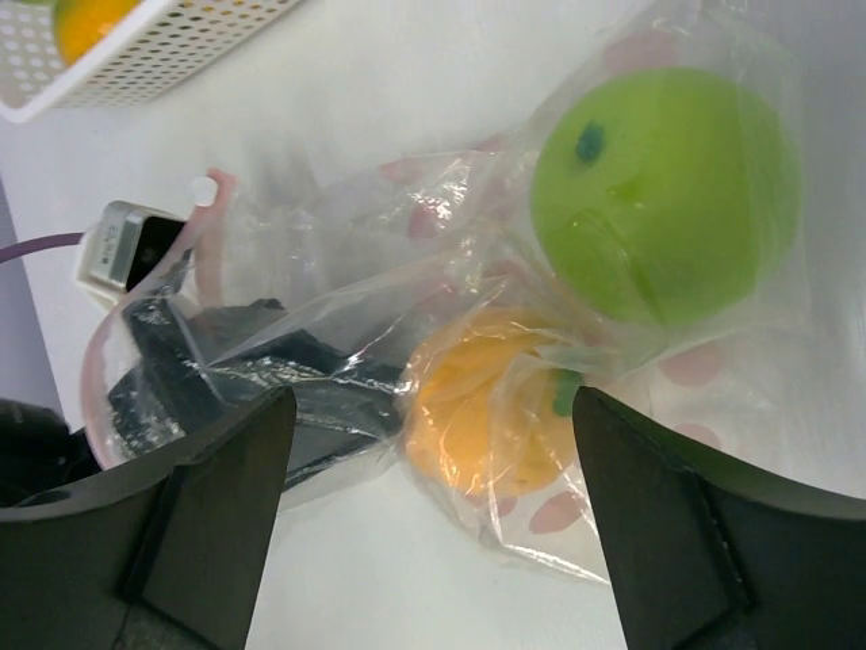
**How wide does the orange fruit at (482, 434) measure?**
6.1 cm.

**So which is further, the green apple at (666, 197) or the orange fruit at (482, 434)?**
The orange fruit.

**How far do you reckon the green apple at (666, 197) is from the orange fruit at (482, 434)?**
10.6 cm.

